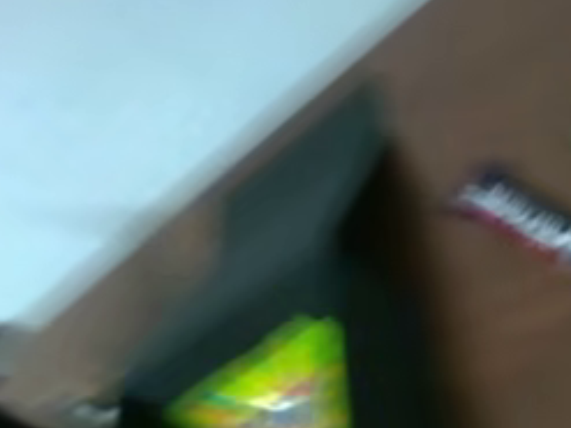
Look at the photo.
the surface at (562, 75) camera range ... 0.430 meters
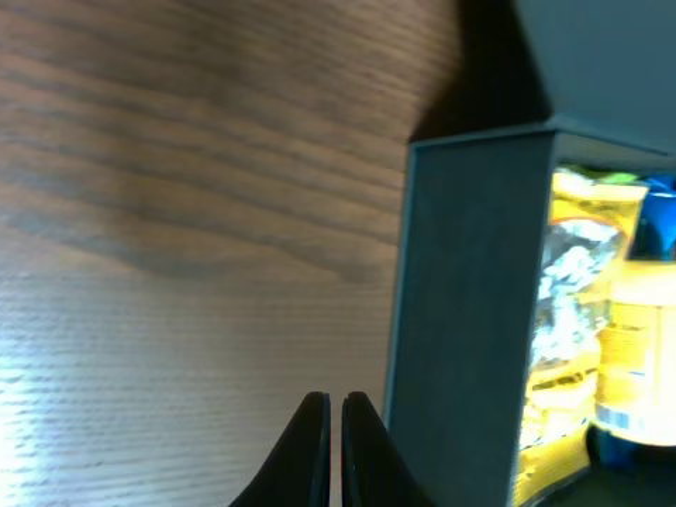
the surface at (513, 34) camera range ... 0.247 meters
